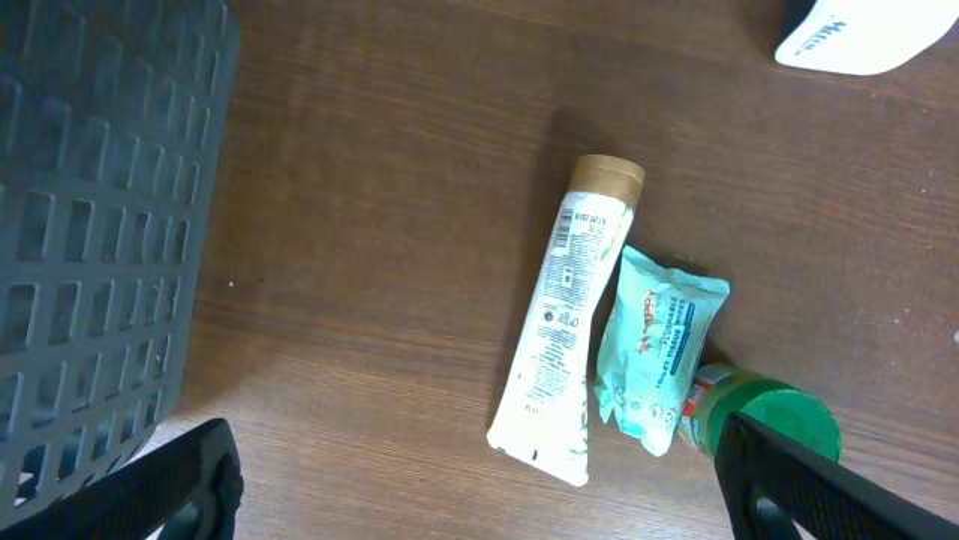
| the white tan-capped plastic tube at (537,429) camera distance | 0.326 m |
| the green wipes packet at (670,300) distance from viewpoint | 0.320 m |
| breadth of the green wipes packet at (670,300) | 0.063 m |
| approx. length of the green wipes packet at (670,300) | 0.116 m |
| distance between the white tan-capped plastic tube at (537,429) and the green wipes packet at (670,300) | 0.123 m |
